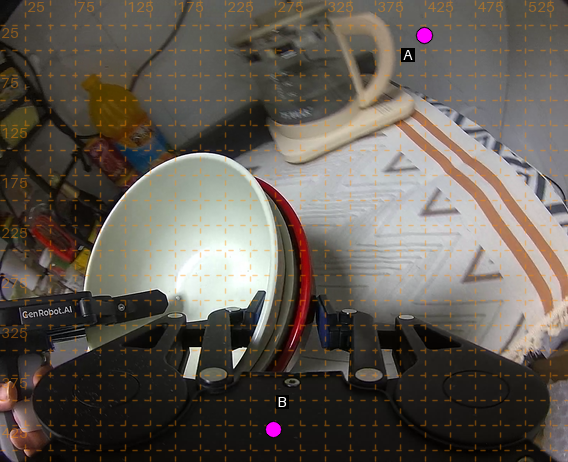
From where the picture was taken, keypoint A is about 16.5 inches away.
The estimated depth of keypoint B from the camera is 1.6 inches.
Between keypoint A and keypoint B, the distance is 27.4 inches.
